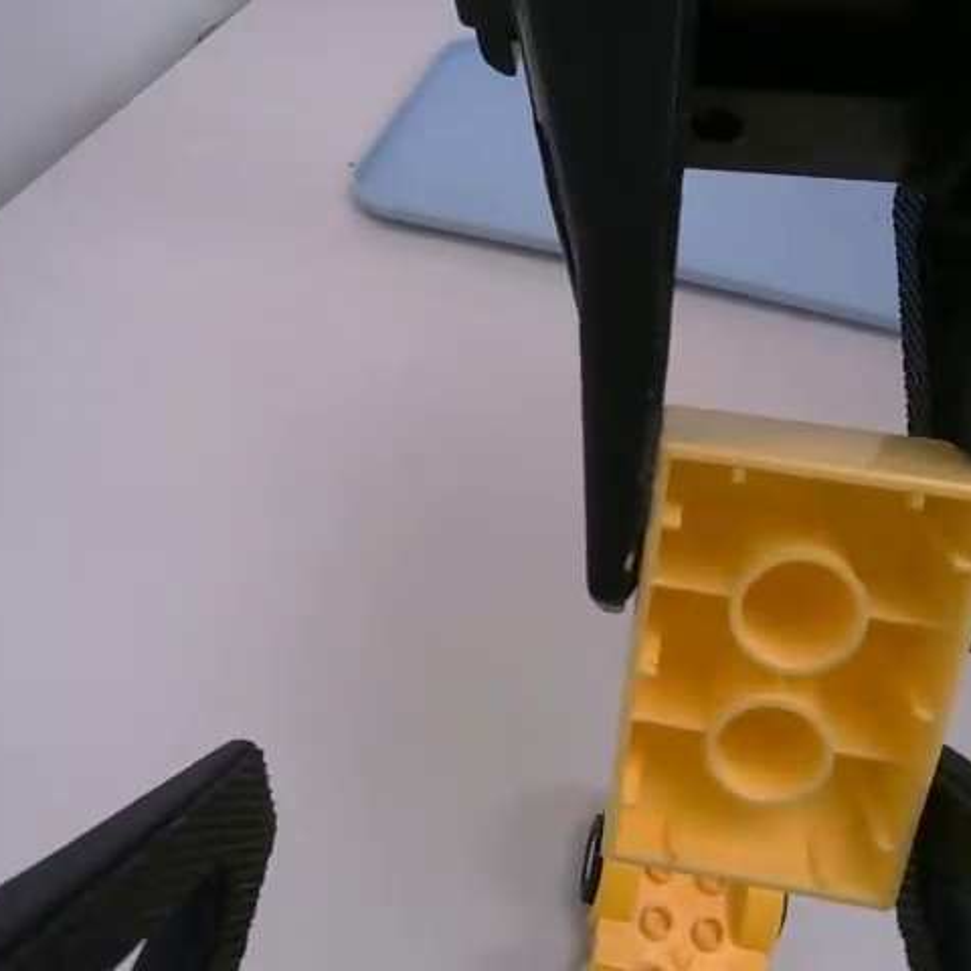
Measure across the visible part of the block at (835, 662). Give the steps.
Real size ≈ 3.2 cm
Edges: (635, 630), (958, 682)
Apparent size = √((958 − 635)² + (682 − 630)²) = 327 px
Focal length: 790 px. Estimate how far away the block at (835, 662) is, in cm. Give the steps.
Distance from the camera = focal length × real size ÷ apparent size = 790 × 3.2 ÷ 327 = 7.7 cm
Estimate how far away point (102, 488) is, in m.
0.329
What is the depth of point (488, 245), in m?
0.476
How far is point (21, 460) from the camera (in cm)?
33.3
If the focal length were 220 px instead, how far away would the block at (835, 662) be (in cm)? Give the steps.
Distance from the camera = focal length × real size ÷ apparent size = 220 × 3.2 ÷ 327 = 2.2 cm
